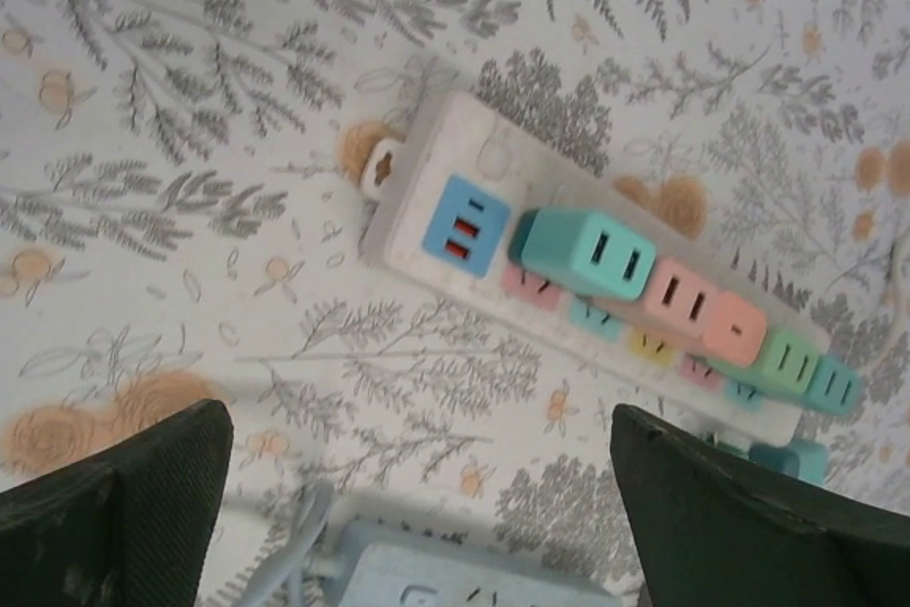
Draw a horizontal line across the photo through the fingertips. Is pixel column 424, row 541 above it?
no
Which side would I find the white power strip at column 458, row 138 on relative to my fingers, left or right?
right
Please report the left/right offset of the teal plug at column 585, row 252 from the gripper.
0.063 m to the right
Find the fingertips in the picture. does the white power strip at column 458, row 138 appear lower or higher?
higher
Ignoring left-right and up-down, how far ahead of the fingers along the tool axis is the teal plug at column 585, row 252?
about 0.094 m
